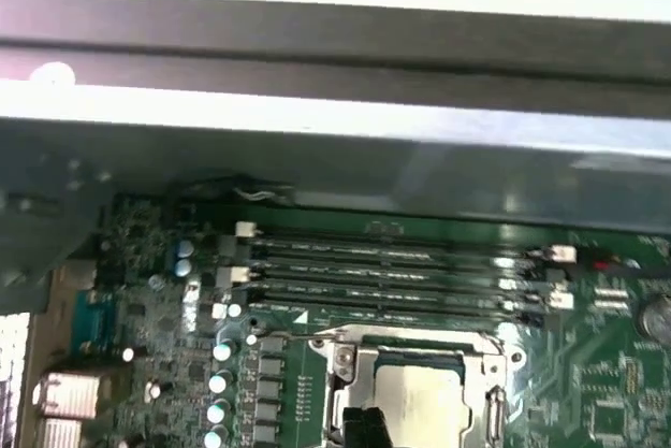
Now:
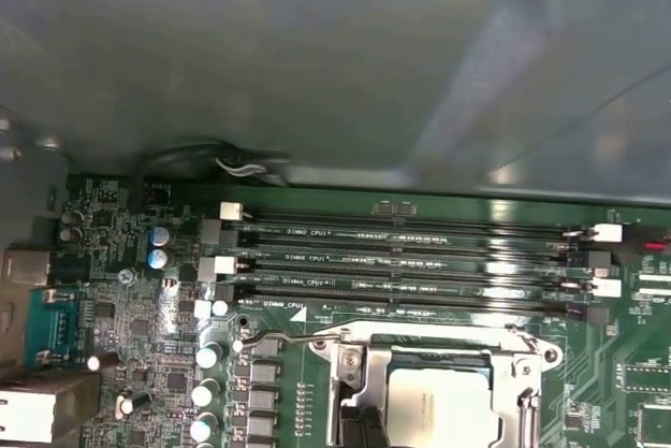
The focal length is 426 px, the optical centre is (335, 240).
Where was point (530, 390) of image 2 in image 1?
[497, 387]
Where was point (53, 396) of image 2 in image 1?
[96, 380]
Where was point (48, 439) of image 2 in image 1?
[93, 416]
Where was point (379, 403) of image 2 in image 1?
[368, 395]
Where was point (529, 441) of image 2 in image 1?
[495, 429]
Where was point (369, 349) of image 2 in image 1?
[360, 348]
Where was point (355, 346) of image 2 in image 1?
[348, 345]
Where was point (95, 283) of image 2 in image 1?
[129, 286]
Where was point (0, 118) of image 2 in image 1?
[73, 160]
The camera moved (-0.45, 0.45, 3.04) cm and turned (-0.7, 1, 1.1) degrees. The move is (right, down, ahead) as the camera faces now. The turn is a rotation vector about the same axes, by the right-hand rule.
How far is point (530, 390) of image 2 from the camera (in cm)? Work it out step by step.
In image 1: (497, 387)
Lens distortion: small
With the camera's turn undone = (497, 387) rotated by (0.7, -1, -1.1) degrees = (491, 377)
Disparity in x = 491 - 530 = -39 px
Pixels from centre = 491 - 335 = 156 px
Depth = (focal length × move right - pixels from centre × move ahead) / disparity = (426 × (-0.45) - 156 × 3.04) / (-39) = (-191.7 - 474.24) / (-39) = -665.94 / (-39) = 17.1 cm
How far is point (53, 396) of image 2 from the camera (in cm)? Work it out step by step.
In image 1: (96, 380)
Lens distortion: small
With the camera's turn undone = (96, 380) rotated by (0.7, -1, -1.1) degrees = (90, 380)
Disparity in x = 90 - 53 = 37 px
Pixels from centre = 90 - 335 = -245 px
Depth = (focal length × move right - pixels from centre × move ahead) / disparity = (426 × (-0.45) - (-245) × 3.04) / 37 = (-191.7 - (-744.8)) / 37 = 553.1 / 37 = 14.9 cm
